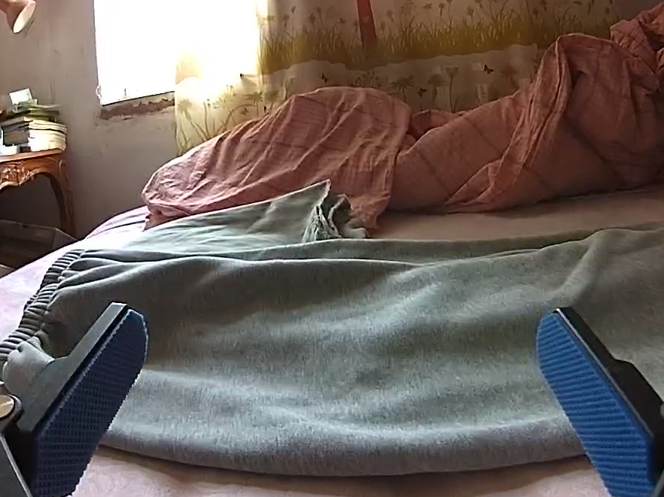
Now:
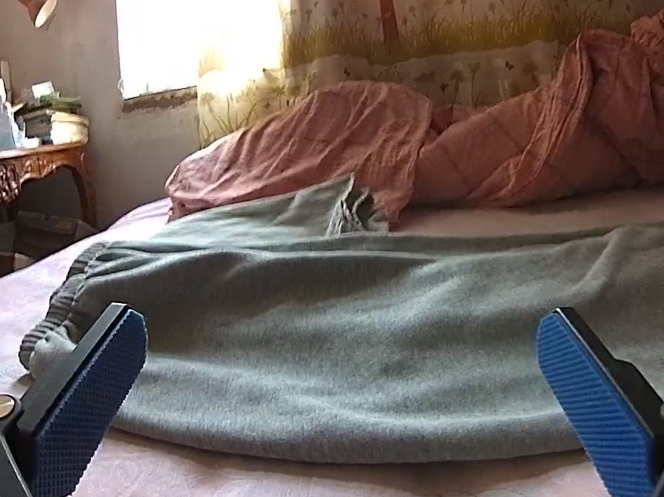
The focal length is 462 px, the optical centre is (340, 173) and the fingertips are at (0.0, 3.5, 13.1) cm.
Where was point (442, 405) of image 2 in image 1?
[420, 415]
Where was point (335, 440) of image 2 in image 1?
[309, 452]
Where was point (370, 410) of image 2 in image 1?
[345, 421]
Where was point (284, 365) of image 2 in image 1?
[259, 375]
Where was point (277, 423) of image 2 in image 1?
[250, 435]
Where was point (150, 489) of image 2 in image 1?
out of view
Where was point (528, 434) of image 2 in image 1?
[510, 444]
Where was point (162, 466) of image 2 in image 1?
[135, 480]
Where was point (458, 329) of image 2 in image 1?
[436, 337]
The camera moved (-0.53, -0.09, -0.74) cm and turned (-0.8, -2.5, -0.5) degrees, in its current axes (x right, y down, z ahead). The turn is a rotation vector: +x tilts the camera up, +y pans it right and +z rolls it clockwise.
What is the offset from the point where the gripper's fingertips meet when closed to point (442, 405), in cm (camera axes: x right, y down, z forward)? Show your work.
In image 1: (420, 415)
Lens distortion: too large to triangulate
Estimated depth ~ 25.0 cm
Right of the camera ~ 6.2 cm
Down from the camera ~ 14.0 cm
Offset = (right, down, depth) - fingertips = (6.2, 14.0, 25.0) - (0.0, 3.5, 13.1) = (6.2, 10.5, 11.9) cm
Between the fingers? no
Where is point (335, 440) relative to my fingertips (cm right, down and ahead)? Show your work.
In image 1: (309, 452)
Lens distortion: too large to triangulate
Estimated depth ~ 22.2 cm
Right of the camera ~ -0.3 cm
Down from the camera ~ 14.6 cm
Offset = (right, down, depth) - fingertips = (-0.3, 14.6, 22.2) - (0.0, 3.5, 13.1) = (-0.3, 11.1, 9.1) cm
Between the fingers? no
